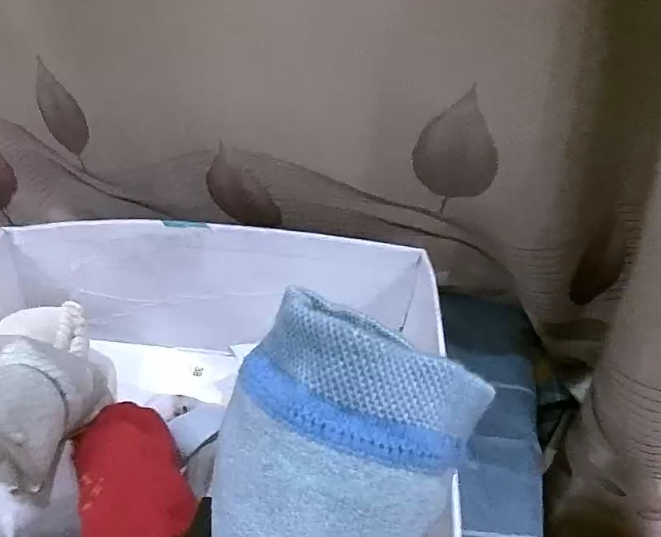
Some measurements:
The spot at (x=162, y=463) appears at a camera distance of 202 mm.
The distance separating the spot at (x=188, y=267) and the spot at (x=520, y=214) is roughly 221 mm.
The distance of the spot at (x=488, y=98) from the spot at (x=162, y=463) is about 253 mm.
